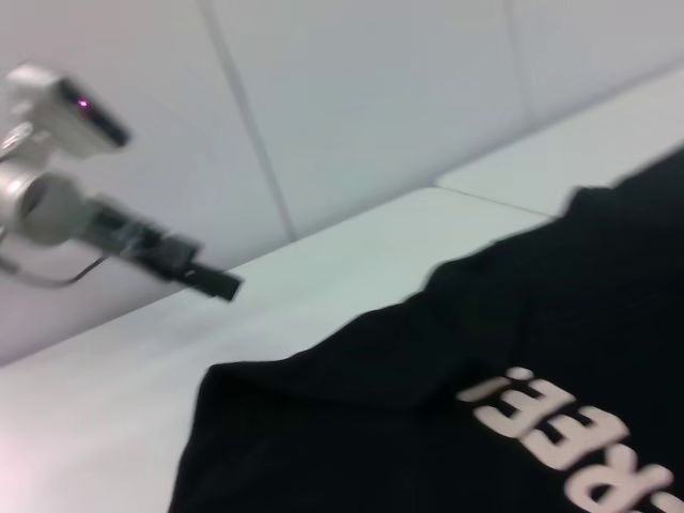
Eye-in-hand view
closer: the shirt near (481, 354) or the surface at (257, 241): The shirt near (481, 354).
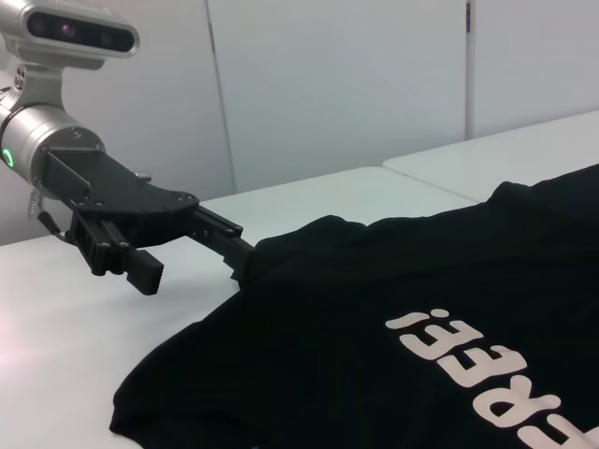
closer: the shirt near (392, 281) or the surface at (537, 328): The surface at (537, 328).
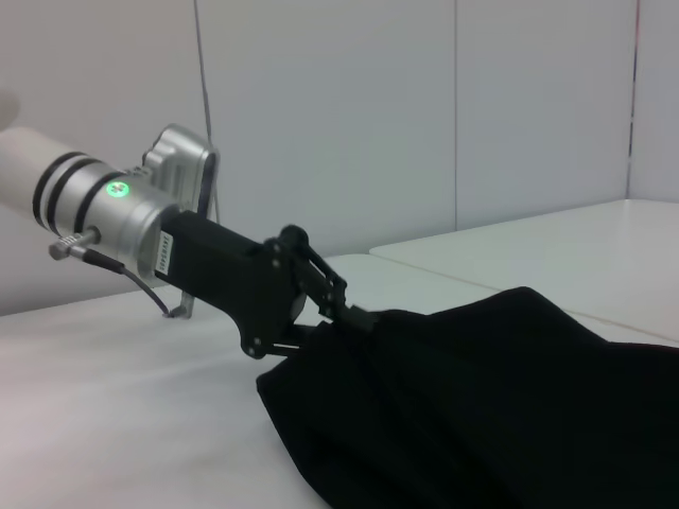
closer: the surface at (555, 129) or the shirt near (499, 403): The shirt near (499, 403).
